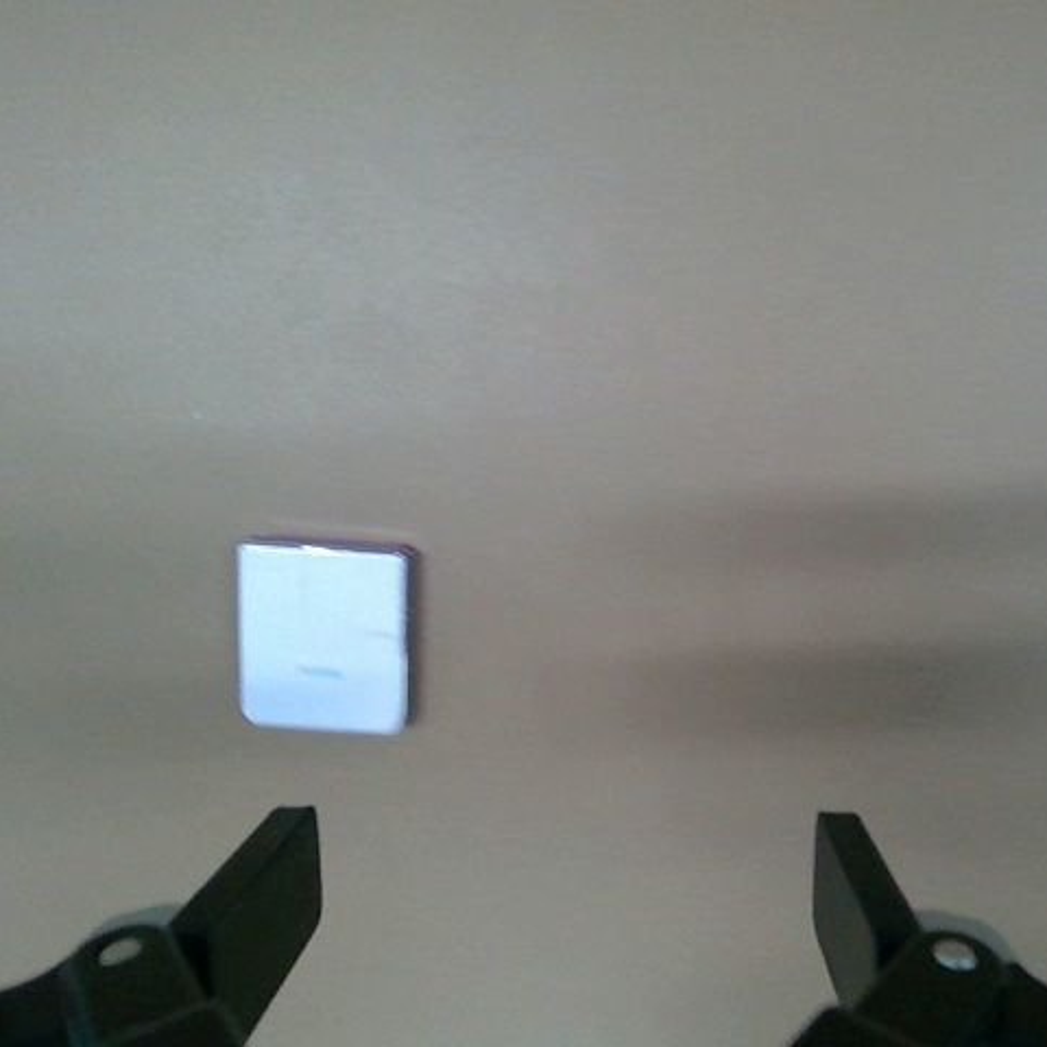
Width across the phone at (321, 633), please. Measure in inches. 3.1 inches
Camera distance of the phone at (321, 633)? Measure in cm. 37.5 centimeters
